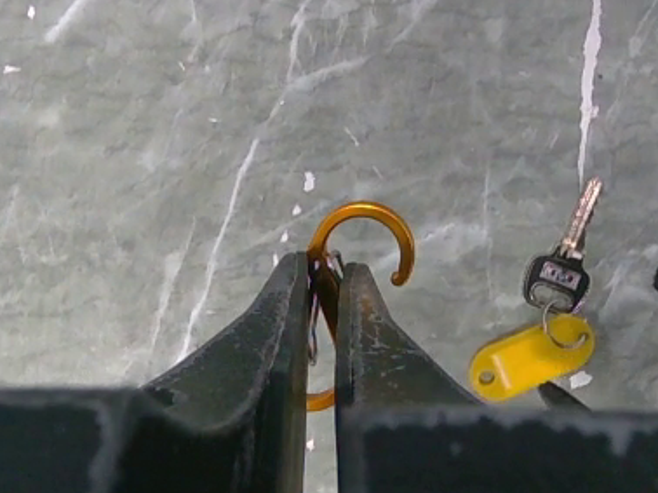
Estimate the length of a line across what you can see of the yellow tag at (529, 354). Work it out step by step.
Physical size ≈ 2.2 cm
Endpoints: (519, 329), (542, 382)
Size in pixels = sqrt((542 - 519)^2 + (382 - 329)^2) = 58 px
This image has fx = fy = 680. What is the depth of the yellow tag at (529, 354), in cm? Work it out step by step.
Depth = focal length * physical size / size in pixels = 680 * 2.2 / 58 = 25.8 cm
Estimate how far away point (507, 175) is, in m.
0.252
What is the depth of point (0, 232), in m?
0.236
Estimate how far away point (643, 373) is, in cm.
26.5
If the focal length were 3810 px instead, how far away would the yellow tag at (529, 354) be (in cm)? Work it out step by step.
Depth = focal length * physical size / size in pixels = 3810 * 2.2 / 58 = 144.5 cm
